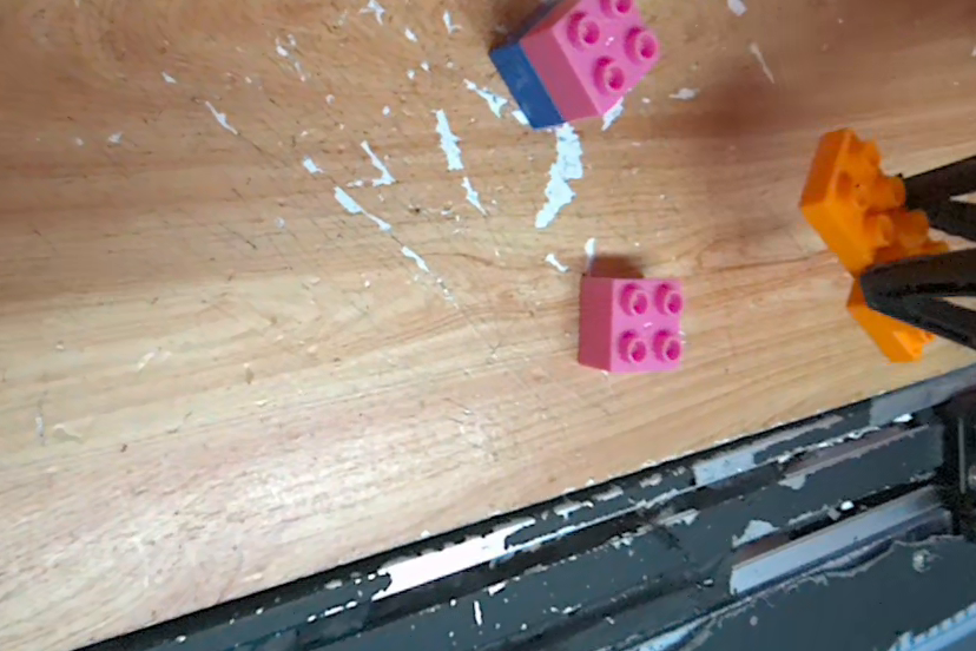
### Calculate the distance from the long orange brick @ (859, 201) to the lone pink brick @ (632, 321).
It comes to 83 mm.

